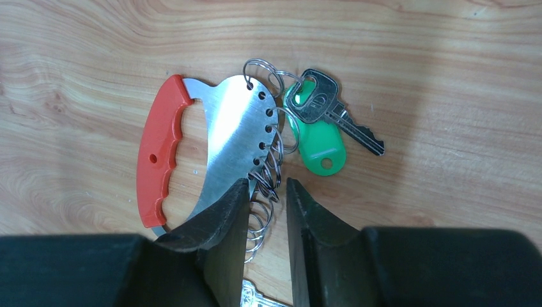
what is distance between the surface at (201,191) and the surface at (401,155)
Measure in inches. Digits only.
4.8
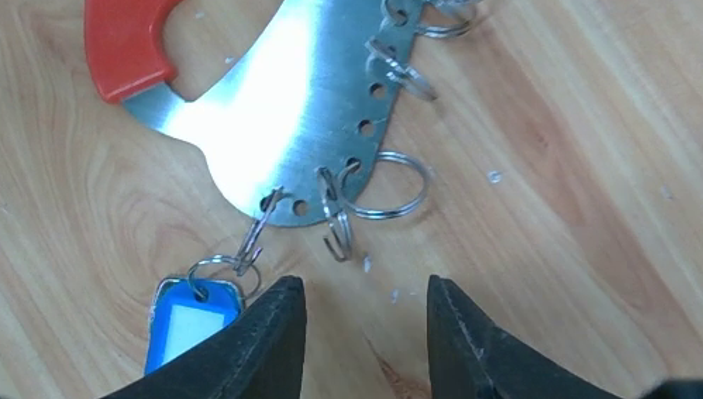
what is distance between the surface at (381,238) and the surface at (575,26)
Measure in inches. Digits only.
3.0
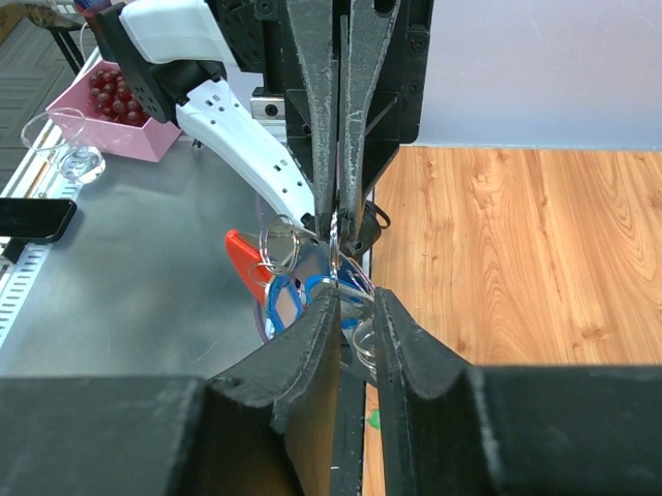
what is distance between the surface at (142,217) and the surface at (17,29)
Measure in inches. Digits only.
103.9
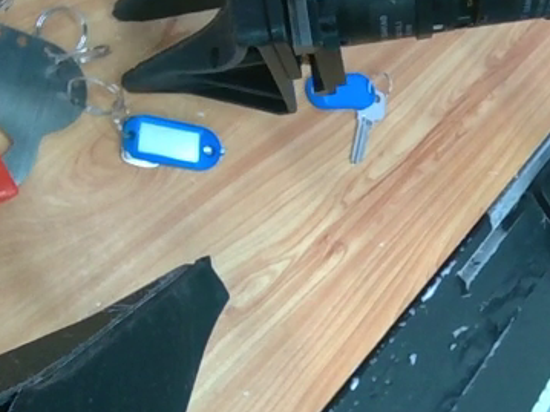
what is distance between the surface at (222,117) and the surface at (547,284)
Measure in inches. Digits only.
10.2
